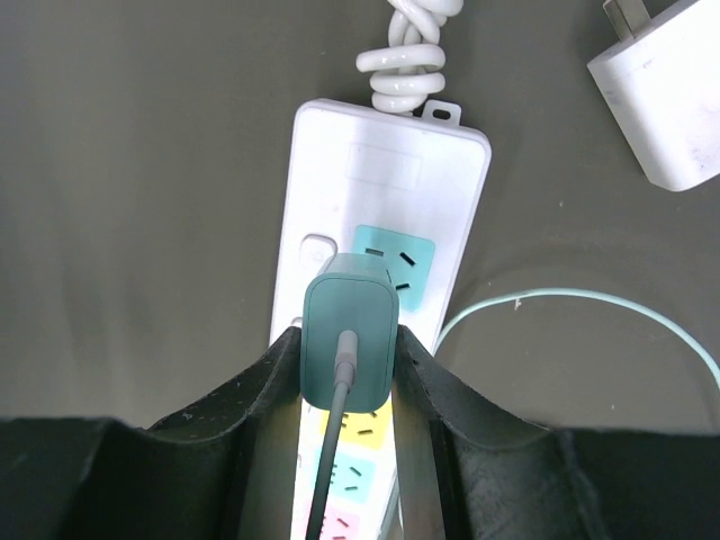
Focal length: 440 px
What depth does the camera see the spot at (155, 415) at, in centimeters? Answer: 29.1
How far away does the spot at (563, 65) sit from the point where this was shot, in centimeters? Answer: 17.6
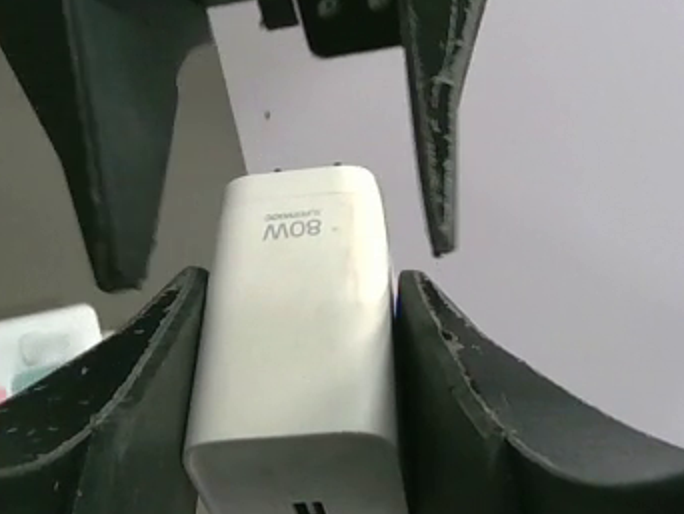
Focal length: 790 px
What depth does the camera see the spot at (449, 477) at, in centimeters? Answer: 9.4
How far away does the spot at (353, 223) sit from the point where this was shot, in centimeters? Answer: 13.3
